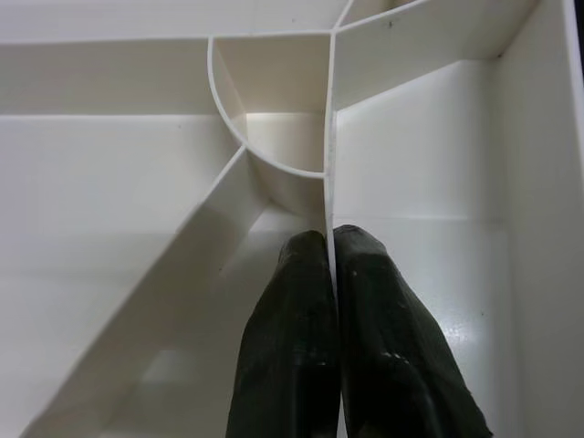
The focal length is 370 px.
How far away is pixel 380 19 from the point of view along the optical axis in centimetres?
10.6

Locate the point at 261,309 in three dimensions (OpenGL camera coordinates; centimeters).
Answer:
(-0.6, -1.7, -6.8)

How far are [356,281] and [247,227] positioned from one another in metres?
0.061

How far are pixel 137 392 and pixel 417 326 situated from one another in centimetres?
8.8

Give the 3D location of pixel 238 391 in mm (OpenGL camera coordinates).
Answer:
(-9, -28, -60)

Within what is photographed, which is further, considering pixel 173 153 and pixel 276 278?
pixel 173 153

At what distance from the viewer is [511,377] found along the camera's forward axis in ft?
0.314

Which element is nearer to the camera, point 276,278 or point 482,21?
point 276,278

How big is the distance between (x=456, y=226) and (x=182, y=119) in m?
0.105

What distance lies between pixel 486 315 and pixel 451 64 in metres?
0.089

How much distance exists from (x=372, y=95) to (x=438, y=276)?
6.6 centimetres

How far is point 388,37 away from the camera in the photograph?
0.369 ft

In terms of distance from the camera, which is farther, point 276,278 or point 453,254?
point 453,254

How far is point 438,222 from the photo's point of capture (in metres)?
0.114

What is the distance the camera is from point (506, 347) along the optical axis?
0.323 ft

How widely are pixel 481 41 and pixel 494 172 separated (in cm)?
4.4

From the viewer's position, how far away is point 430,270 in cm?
10.9

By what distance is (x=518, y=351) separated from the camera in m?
0.096

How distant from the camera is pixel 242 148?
108 millimetres

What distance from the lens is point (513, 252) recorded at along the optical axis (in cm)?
10.4

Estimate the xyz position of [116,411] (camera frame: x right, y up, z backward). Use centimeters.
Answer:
(-5.1, -5.5, -10.7)
